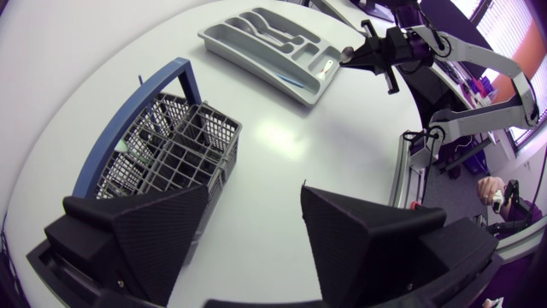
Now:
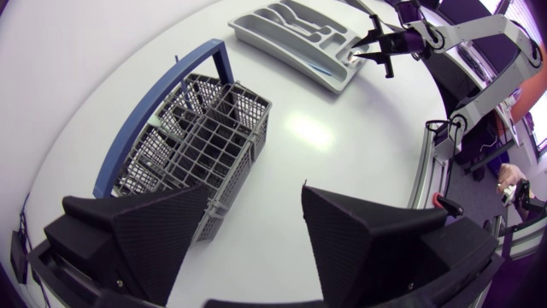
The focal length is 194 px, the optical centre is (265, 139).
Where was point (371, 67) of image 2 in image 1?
[344, 78]
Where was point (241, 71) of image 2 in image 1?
[210, 84]
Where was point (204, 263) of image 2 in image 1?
[184, 286]
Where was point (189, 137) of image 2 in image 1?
[156, 165]
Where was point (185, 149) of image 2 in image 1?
[152, 178]
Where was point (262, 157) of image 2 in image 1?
[233, 181]
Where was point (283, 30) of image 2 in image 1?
[254, 40]
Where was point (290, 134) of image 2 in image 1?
[261, 151]
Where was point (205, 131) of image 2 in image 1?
[173, 158]
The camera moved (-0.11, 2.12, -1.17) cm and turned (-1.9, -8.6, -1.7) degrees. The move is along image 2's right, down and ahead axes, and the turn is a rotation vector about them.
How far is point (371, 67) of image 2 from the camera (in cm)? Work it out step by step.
Same point in image 1: (344, 78)
Lens distortion: too large to triangulate
Depth: about 49.7 cm
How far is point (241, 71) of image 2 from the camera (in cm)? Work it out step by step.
Same point in image 1: (210, 84)
Lens distortion: small
Corrected for the turn = (210, 84) rotated by (1.9, 8.6, 1.7) degrees = (242, 78)
Disparity in y = 78 - 71 = 7 px, too small to triangulate
Depth: about 45.3 cm
